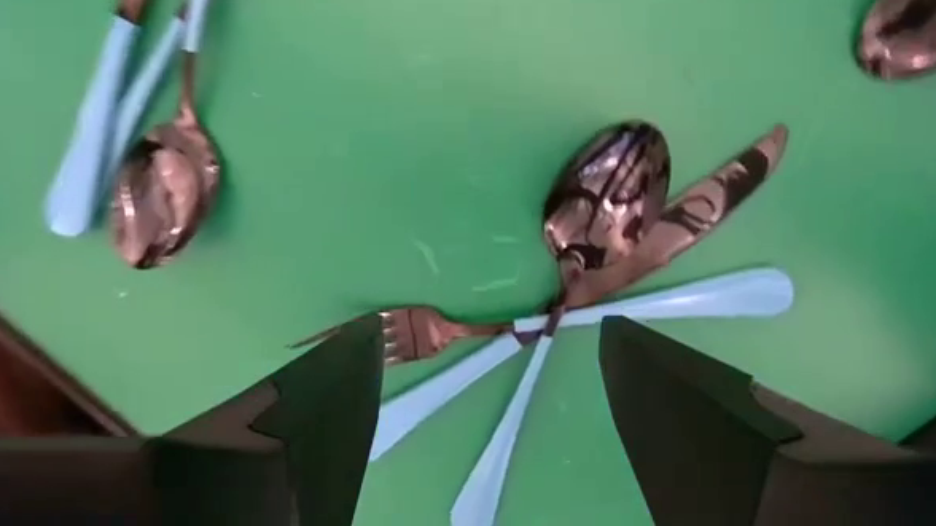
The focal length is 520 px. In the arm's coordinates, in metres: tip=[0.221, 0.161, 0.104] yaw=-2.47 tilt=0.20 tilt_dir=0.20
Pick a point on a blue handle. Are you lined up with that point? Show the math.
Blue handle: pixel (712, 297)
Going straight down, the gripper lands at: (519, 218)
Gap right in the image ≈ 0.077 m
Gap up in the image ≈ -0.028 m
Image right, in the arm's axes = (cos(yaw), sin(yaw)) = (cos(-2.47), sin(-2.47)) = (-0.783, -0.622)
Image up, in the arm's axes = (-sin(yaw), cos(yaw)) = (0.622, -0.783)
Move = gap right × image right + gap up × image up = 0.077 × (-0.783, -0.622) + (-0.028) × (0.622, -0.783) = (-0.078, -0.026) m
Goal = tip + move = (0.221, 0.161) + (-0.078, -0.026) = (0.143, 0.135) m
Length of the move = √((-0.078)² + (-0.026)²) = 0.082 m
Lined up (within 0.02 m)? 0.082 ≥ 0.02, so no
